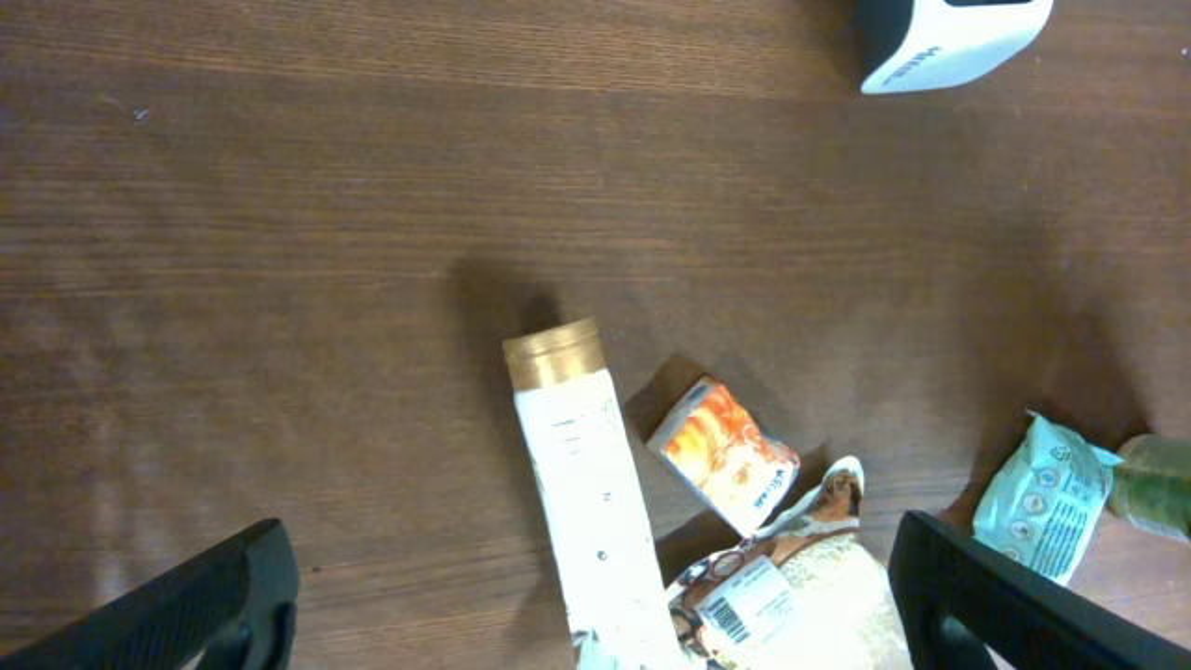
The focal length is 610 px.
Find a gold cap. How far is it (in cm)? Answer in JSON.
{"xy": [555, 354], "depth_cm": 28.2}
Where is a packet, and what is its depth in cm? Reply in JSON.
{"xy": [1044, 499], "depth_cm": 37.4}
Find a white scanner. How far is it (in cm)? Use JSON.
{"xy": [940, 43], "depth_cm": 31.7}
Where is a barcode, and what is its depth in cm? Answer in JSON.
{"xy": [721, 613], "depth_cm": 32.1}
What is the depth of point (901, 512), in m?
0.384
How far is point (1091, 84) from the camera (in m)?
0.411
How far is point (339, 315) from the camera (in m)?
0.304
